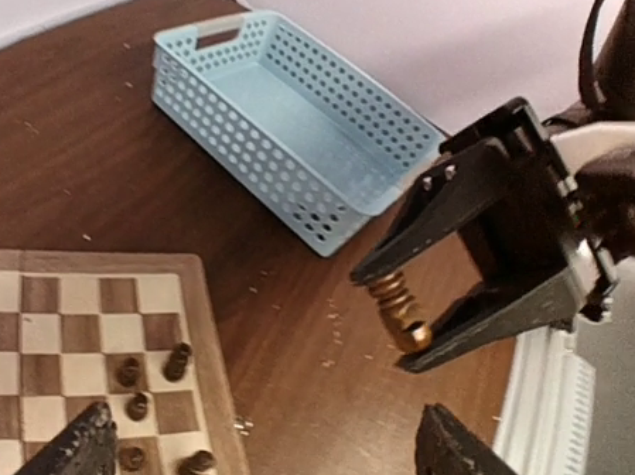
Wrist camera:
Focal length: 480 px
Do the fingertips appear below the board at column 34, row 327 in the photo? Yes.
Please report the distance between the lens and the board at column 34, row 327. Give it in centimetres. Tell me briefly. Around 29.6 cm.
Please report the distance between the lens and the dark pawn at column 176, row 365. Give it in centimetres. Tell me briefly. Around 28.9 cm.
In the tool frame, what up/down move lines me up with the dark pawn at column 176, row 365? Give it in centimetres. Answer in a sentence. You'd move 13.8 cm down.
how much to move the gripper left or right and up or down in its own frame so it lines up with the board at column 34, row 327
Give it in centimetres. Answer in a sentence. It's 16.2 cm left and 12.6 cm down.
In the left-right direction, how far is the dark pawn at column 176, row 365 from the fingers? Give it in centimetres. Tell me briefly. 5.9 cm left.
